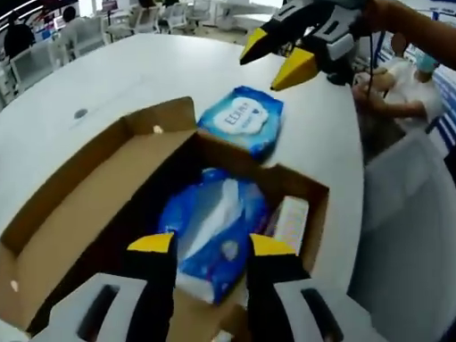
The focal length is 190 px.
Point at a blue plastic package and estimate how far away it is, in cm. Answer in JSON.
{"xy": [244, 118], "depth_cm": 30.9}
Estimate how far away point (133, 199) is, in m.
0.145
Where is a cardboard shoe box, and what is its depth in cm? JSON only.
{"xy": [70, 234], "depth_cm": 12.8}
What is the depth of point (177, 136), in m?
0.211
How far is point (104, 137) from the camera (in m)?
0.261
